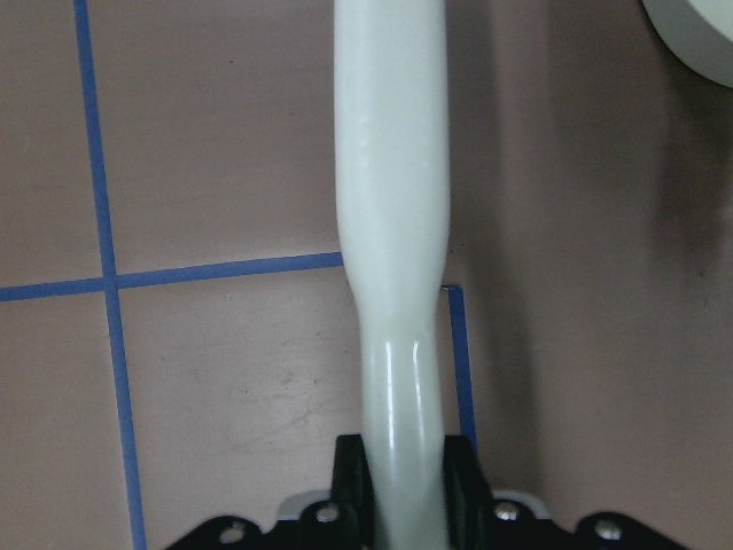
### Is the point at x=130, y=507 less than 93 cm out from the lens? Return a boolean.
true

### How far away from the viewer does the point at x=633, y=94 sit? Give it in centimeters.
34.9

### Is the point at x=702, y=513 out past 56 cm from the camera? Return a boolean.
false

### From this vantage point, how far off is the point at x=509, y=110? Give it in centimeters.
35.5

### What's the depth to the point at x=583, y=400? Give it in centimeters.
35.6

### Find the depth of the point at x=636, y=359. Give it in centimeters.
35.3

